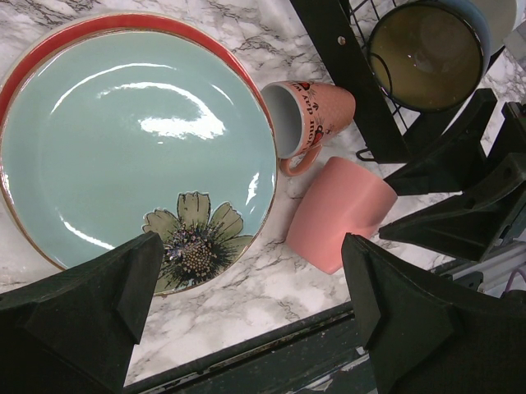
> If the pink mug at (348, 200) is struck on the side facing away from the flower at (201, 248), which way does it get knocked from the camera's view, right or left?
Left.
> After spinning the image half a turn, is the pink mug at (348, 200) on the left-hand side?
Yes.
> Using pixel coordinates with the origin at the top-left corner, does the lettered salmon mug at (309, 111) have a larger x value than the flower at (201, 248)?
Yes.
